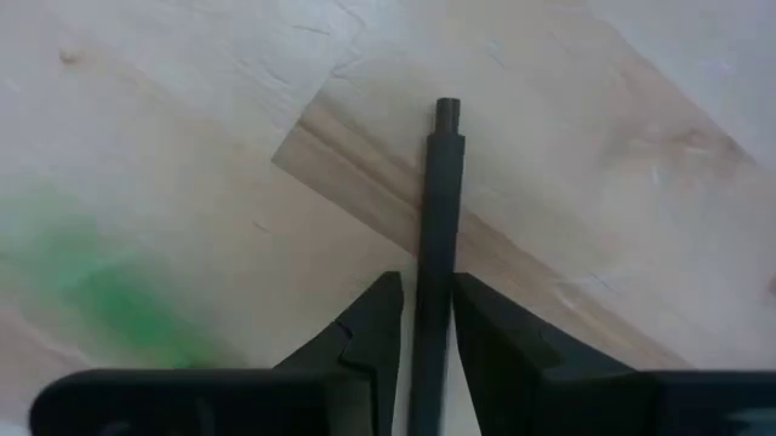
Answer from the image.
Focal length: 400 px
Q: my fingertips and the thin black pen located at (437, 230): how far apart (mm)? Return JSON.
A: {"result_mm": 17}
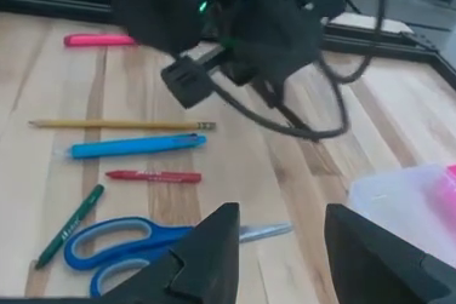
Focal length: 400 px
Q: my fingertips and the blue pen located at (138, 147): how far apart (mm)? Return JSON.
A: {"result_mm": 304}
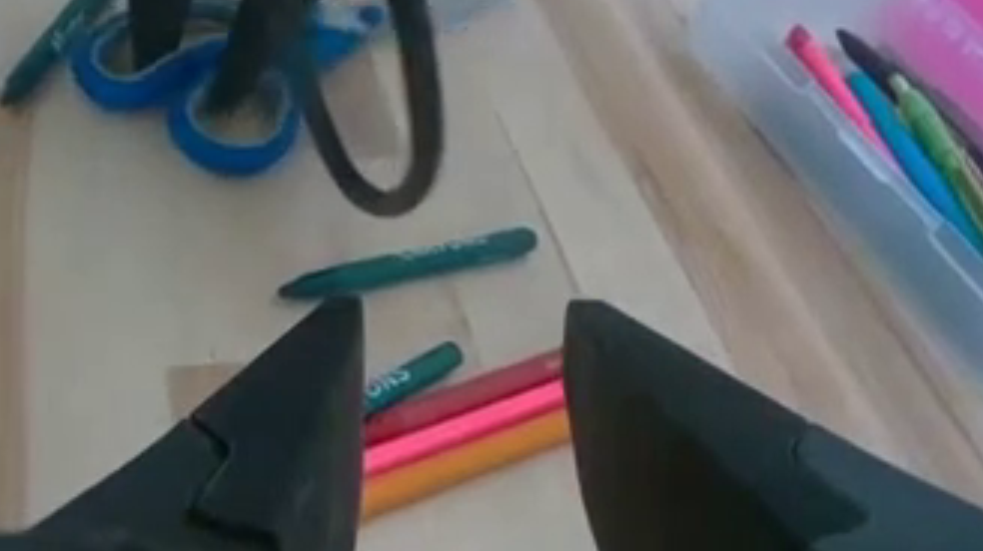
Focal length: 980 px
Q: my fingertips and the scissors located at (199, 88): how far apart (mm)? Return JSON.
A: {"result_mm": 213}
